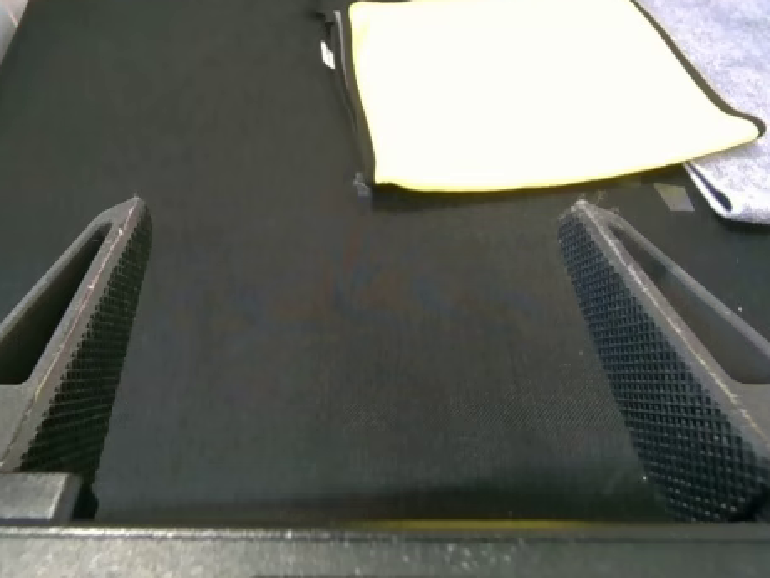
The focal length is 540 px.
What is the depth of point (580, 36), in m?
0.516
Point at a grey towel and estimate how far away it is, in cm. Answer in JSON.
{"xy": [757, 25], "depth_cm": 51.4}
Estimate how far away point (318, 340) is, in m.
0.352
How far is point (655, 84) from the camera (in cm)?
46.5
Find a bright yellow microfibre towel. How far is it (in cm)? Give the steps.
Pixel: (529, 91)
Opposite edges: (363, 106), (680, 64)
Apparent size = √((680 - 363)² + (106 - 64)²) = 320 px
Real size ≈ 28.3 cm
Distance from the camera = focal length · real size / apparent size = 540 · 28.3 / 320 = 47.8 cm
